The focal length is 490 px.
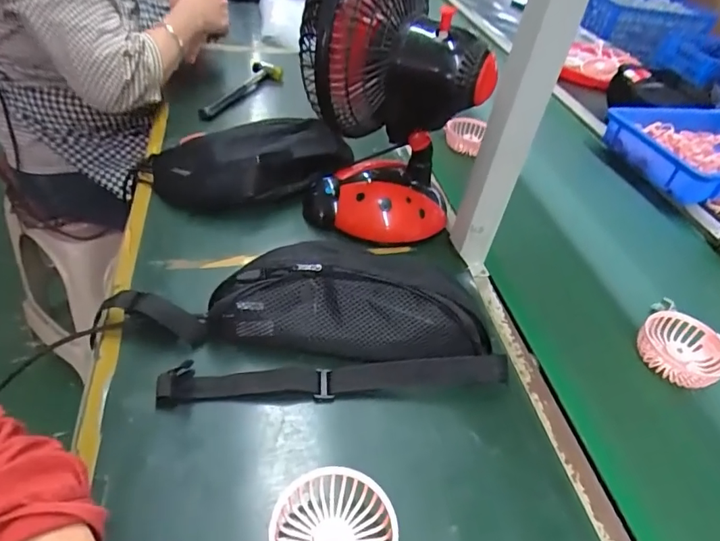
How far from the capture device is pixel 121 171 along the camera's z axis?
0.85 metres

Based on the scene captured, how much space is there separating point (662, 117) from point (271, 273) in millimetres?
862

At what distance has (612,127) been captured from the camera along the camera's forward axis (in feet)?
2.98

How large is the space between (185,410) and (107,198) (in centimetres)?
63.5

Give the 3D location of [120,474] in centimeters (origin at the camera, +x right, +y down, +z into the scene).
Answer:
(-18.9, 16.1, 38.9)

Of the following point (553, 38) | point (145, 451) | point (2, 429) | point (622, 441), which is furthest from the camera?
point (622, 441)

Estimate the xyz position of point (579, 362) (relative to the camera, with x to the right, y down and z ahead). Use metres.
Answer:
(0.269, 0.113, 0.602)

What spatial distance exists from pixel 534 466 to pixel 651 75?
0.95 m

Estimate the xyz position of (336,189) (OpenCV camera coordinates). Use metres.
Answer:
(-0.031, -0.107, 0.650)

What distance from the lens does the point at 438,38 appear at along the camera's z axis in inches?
19.71

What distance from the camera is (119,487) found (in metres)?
0.38

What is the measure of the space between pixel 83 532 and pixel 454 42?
0.51 m

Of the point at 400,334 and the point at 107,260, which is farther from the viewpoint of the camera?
the point at 107,260

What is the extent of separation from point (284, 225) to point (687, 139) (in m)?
0.79

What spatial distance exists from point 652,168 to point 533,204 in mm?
392

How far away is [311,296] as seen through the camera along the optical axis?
1.572ft

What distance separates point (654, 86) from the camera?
103.0 centimetres

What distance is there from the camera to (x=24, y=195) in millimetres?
964

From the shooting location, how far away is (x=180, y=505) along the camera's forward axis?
1.241 feet

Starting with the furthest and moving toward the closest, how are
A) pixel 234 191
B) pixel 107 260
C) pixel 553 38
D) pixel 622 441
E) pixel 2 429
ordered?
pixel 107 260 > pixel 234 191 > pixel 622 441 > pixel 553 38 > pixel 2 429

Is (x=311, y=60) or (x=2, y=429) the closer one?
(x=2, y=429)

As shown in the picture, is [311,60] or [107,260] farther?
[107,260]

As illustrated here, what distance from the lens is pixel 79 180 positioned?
904 mm
